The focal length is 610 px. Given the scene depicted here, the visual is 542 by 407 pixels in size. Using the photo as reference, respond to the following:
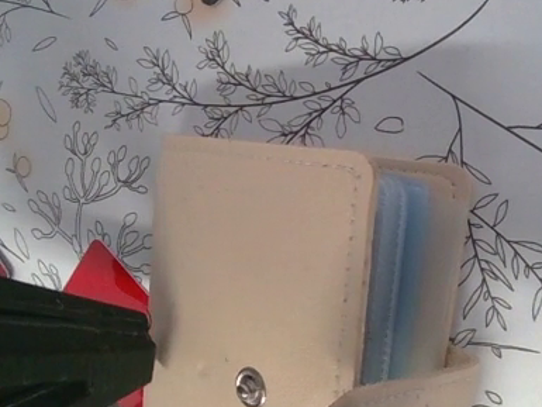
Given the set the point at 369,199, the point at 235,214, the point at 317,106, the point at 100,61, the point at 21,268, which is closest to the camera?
the point at 369,199

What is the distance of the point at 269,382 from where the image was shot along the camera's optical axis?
12.4 cm

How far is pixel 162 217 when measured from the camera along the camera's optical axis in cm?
14.5

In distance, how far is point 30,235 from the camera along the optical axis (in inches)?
8.14

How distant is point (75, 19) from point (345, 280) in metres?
0.129

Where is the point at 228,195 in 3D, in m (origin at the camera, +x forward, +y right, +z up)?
(0.130, -0.009, 0.002)

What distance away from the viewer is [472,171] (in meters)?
0.133

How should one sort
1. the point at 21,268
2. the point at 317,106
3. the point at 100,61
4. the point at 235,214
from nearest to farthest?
the point at 235,214, the point at 317,106, the point at 100,61, the point at 21,268

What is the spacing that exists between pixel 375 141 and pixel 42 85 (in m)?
0.114

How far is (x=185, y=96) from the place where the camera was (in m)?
0.172

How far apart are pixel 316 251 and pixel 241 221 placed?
0.79 inches

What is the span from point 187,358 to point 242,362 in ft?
0.062

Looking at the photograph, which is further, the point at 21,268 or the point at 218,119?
the point at 21,268

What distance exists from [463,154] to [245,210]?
0.167 feet

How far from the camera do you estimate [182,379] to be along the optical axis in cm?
14.5

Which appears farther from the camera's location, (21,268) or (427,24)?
(21,268)

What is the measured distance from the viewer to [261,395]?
126 millimetres

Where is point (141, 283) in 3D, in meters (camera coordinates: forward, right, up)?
(0.184, -0.039, -0.024)

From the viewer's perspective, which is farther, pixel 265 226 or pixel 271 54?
pixel 271 54

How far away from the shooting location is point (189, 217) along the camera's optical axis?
0.138m

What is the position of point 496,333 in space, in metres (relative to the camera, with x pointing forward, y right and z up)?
(0.132, 0.051, -0.029)

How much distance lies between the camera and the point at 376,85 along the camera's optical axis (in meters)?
0.144

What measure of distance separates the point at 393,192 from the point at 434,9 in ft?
0.165
